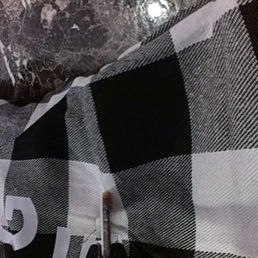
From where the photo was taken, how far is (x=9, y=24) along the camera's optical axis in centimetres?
15.4

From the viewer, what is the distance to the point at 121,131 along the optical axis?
101 mm

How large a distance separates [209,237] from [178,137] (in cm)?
3.8

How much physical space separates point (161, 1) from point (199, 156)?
6.3cm

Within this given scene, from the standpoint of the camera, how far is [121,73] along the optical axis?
99mm

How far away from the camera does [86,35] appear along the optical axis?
12.4 centimetres

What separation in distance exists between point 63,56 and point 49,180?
7.3 centimetres

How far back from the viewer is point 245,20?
0.064 meters

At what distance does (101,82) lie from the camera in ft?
0.340

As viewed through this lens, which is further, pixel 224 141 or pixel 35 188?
pixel 35 188

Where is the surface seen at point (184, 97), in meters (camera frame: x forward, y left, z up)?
(0.088, -0.020, 0.011)

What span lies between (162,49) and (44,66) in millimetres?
94

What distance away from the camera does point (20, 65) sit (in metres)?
0.170

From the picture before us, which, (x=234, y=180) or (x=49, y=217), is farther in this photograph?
(x=49, y=217)

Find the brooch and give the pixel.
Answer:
(106,217)

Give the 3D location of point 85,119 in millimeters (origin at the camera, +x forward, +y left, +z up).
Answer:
(110, 19, 4)

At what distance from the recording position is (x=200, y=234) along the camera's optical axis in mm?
84

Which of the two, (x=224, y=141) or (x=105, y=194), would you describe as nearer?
(x=224, y=141)
